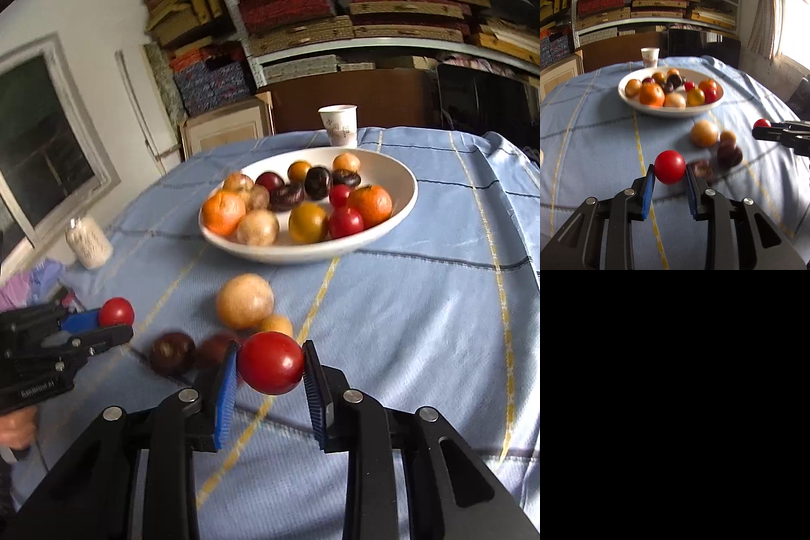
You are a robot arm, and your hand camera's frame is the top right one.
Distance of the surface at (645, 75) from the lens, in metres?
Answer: 0.348 metres.
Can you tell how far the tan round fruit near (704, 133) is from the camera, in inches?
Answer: 7.4 inches.
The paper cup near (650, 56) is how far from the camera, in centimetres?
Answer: 41.6 centimetres.
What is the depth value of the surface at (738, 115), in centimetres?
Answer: 27.9 centimetres.
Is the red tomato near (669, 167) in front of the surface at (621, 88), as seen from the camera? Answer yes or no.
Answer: Yes.
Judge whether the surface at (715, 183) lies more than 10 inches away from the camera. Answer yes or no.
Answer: No.
